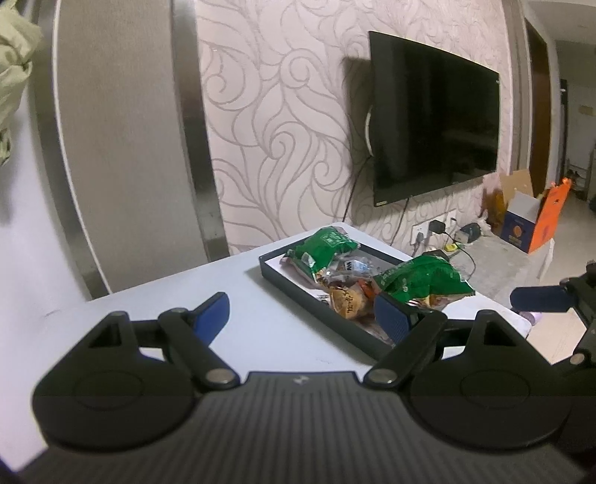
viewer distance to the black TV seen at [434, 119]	807 mm.
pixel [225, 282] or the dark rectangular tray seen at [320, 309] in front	The dark rectangular tray seen at [320, 309].
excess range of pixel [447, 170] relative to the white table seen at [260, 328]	550 mm.
